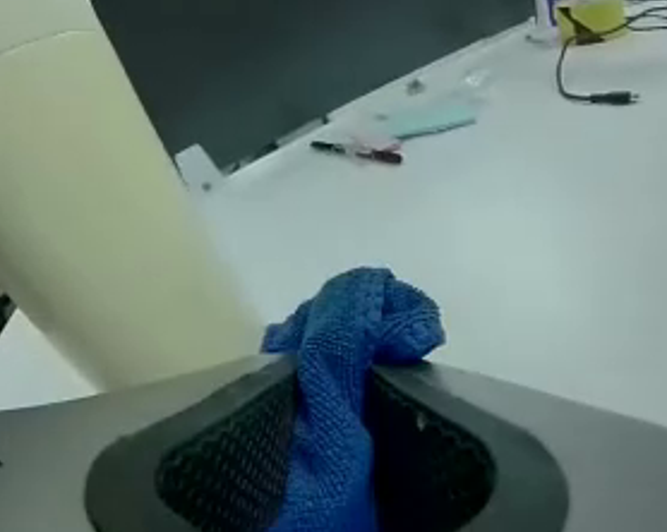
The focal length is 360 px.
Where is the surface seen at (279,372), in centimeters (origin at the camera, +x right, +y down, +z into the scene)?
(-1.4, 2.8, 9.7)

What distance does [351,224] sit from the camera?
228 millimetres

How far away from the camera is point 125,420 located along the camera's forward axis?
77 mm

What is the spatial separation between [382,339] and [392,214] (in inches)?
5.12

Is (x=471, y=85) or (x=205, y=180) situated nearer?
(x=471, y=85)

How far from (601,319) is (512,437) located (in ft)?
0.22

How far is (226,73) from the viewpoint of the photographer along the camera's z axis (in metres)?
0.35

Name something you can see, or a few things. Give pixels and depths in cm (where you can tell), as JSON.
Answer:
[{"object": "dark partition", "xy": [293, 10], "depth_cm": 33.4}, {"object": "cloth", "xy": [322, 494]}, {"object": "tilted container", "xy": [61, 168]}]

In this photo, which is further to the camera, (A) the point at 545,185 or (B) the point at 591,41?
(B) the point at 591,41

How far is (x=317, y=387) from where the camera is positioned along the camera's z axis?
98 mm

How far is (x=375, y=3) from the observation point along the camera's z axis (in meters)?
0.36

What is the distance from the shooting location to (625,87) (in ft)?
0.71

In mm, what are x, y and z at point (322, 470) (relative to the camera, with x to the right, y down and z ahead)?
(-3, 53, 92)

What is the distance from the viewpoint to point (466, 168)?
223mm

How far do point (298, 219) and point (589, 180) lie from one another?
0.612 feet

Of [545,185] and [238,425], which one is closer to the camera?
[238,425]

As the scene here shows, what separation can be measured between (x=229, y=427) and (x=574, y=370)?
3.97 inches

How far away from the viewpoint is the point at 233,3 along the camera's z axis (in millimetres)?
311
